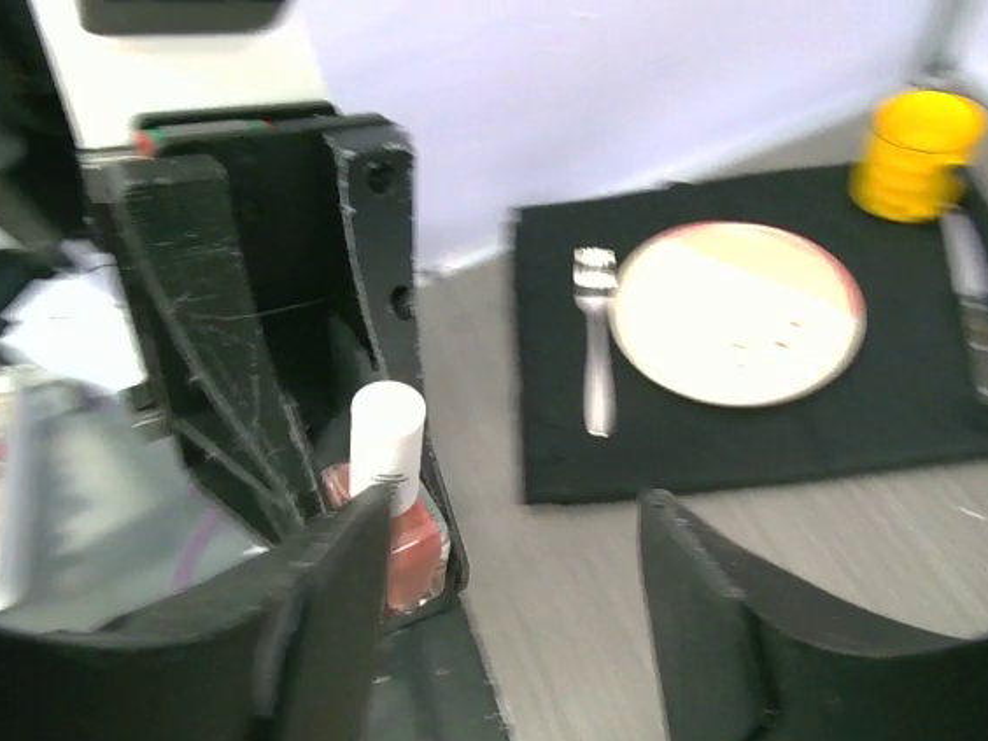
[request] Camera view: the small polish bottle near (389,410) left or right of the gripper?
[reply] Left
[request] How far ahead along the tool axis is the small polish bottle near (389,410) from the TCP? No need to be exact.
[reply] Approx. 1 centimeter
